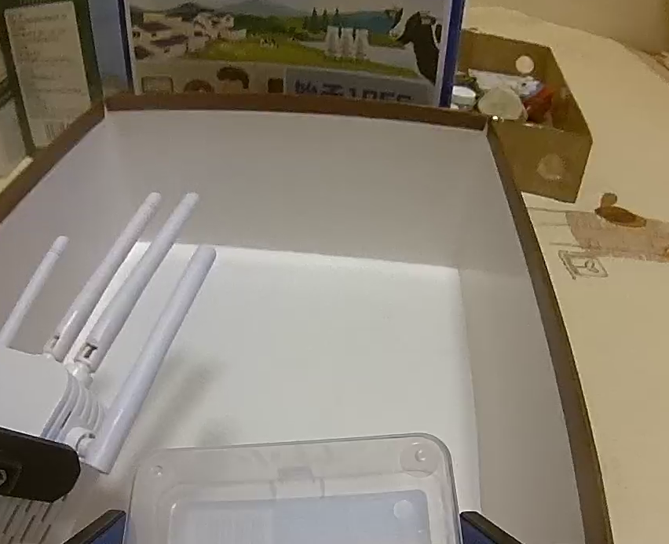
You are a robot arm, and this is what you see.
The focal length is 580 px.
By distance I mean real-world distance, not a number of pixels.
d(the spot at pixel (544, 240), the spot at pixel (140, 104)): 31.8 cm
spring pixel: Not in view
router pixel: (20, 394)
further back: the spot at pixel (525, 330) or the spot at pixel (352, 385): The spot at pixel (352, 385)
